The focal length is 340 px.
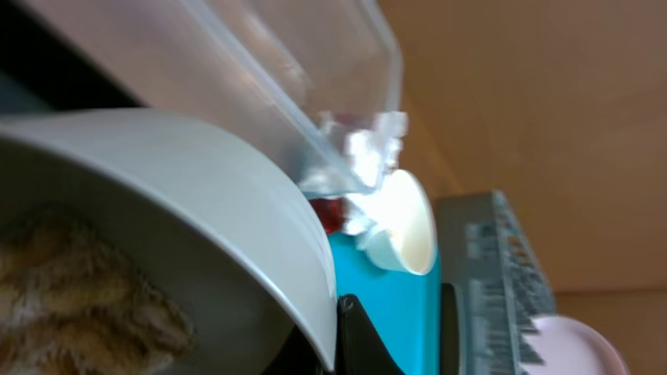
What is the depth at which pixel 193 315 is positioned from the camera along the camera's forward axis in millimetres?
130

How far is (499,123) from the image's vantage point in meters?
0.645

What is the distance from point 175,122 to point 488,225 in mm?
526

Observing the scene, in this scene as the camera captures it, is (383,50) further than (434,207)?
No

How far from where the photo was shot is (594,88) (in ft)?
1.814

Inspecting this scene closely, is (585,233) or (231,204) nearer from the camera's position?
(231,204)

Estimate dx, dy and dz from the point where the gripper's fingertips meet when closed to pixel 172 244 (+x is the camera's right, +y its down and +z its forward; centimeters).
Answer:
(-5.7, -1.4, 2.6)

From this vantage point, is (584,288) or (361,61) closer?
(361,61)

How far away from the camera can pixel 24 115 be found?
0.530 feet

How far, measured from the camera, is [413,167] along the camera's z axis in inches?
22.20

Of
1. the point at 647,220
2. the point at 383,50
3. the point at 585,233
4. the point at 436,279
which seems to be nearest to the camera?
the point at 383,50

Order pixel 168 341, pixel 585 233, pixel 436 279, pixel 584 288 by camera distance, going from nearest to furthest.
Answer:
pixel 168 341
pixel 436 279
pixel 585 233
pixel 584 288

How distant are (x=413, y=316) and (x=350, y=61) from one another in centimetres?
31.6

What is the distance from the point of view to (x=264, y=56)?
0.317 metres

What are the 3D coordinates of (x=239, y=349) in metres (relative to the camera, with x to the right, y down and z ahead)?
(-0.036, 0.061, 0.127)

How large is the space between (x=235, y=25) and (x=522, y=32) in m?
0.444

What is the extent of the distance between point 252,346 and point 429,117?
2.032 feet

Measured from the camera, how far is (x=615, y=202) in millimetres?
733

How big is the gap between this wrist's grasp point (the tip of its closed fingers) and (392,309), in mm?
325

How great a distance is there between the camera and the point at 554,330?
25.69 inches

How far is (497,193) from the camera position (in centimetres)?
57.6

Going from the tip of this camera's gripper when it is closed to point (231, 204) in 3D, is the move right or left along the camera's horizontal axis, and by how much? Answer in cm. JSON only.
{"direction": "left", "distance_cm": 2.1}

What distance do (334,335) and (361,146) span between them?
0.217 m

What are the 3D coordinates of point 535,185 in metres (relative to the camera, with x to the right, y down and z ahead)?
(0.445, -0.006, 0.747)

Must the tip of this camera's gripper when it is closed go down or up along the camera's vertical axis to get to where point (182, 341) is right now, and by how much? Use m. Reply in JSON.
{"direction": "down", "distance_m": 0.025}

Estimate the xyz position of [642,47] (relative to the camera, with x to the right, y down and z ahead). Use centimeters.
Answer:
(45.3, -20.8, 49.4)

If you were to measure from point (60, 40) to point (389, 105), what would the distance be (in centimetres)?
21.9
